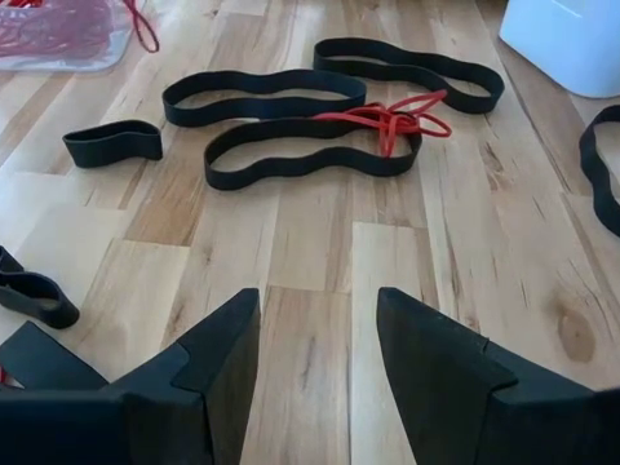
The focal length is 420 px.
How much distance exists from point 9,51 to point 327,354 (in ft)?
1.073

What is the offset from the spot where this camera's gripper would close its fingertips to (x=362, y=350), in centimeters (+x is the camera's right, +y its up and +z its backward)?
(2.0, -3.5, -8.5)

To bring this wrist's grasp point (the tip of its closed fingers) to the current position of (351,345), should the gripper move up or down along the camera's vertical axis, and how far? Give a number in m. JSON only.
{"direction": "down", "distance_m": 0.033}

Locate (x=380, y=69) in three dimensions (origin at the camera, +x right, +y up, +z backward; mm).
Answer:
(56, 132, -341)

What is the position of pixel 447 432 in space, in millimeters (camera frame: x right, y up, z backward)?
(23, -34, -72)

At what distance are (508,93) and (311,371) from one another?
11.24 inches

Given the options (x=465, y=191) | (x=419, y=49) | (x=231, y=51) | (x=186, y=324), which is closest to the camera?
(x=186, y=324)

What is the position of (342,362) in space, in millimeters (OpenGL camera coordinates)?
(15, -59, -190)

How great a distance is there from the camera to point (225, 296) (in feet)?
0.676

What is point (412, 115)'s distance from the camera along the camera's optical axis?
11.34 inches

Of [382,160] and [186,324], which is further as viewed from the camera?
[382,160]

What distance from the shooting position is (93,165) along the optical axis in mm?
254

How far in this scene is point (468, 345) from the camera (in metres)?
0.074

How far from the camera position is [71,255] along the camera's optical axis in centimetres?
21.4

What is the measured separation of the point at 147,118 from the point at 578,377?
296 mm

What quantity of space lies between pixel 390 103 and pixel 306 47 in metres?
0.105

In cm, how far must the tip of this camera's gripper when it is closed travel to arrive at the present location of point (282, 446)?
8.7

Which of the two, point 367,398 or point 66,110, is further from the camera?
point 66,110

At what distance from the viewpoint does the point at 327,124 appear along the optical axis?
0.285 meters

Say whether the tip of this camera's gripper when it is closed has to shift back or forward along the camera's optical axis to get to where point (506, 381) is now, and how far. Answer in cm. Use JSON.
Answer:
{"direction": "back", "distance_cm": 4.8}

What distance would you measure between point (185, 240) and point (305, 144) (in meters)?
0.110

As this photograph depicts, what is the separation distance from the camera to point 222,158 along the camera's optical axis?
0.269 m

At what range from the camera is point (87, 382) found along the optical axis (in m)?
0.161

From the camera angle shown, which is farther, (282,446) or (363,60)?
(363,60)

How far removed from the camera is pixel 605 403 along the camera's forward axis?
0.042m

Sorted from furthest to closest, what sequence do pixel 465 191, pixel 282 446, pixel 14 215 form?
pixel 465 191 > pixel 14 215 > pixel 282 446

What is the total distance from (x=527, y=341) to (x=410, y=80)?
0.225 m
